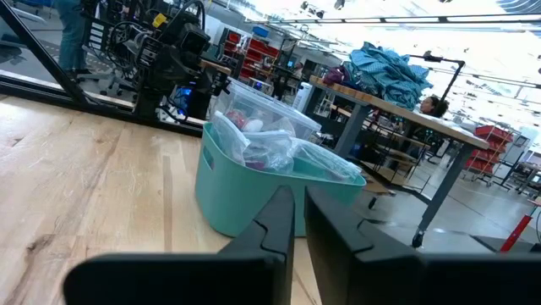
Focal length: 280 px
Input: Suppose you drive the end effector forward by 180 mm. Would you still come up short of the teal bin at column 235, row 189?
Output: Yes
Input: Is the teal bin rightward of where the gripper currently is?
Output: No
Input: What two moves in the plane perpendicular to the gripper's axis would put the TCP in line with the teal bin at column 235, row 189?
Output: 55 mm left and 121 mm down
